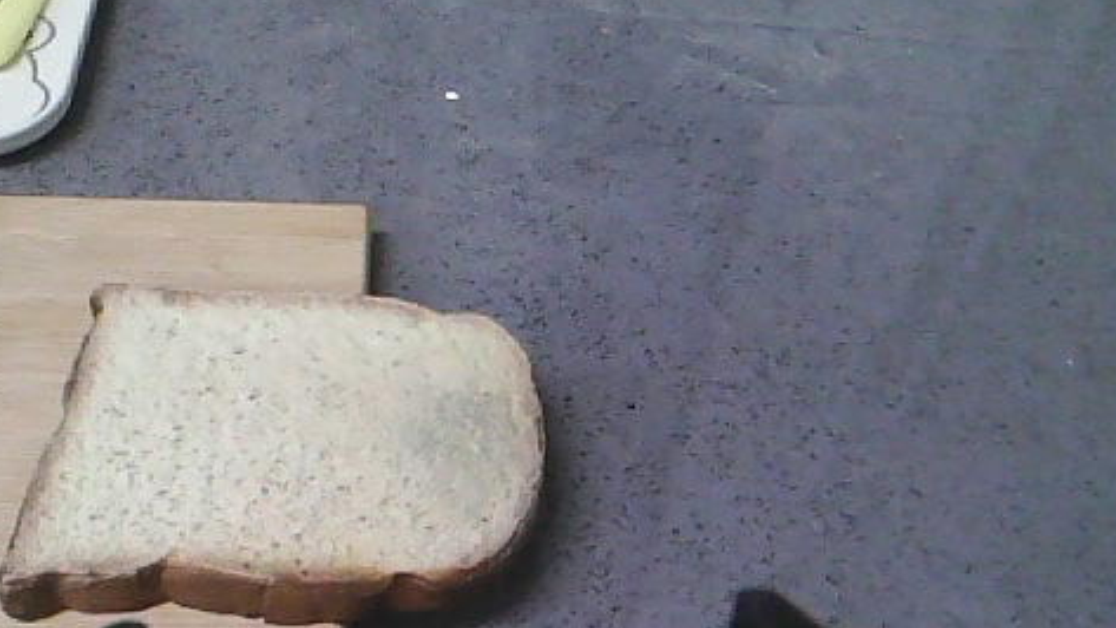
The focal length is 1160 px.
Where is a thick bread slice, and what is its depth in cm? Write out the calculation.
Pixel: (277, 456)
Edge pixels: (45, 451), (541, 460)
Span in the image = sqrt((541 - 45)^2 + (460 - 451)^2) = 496 px
True span: about 13.5 cm
Distance from the camera = focal length * true span / span in the image = 1160 * 13.5 / 496 = 31.6 cm
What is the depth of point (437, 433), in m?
0.324
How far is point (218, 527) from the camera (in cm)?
30.1
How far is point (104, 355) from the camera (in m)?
0.340
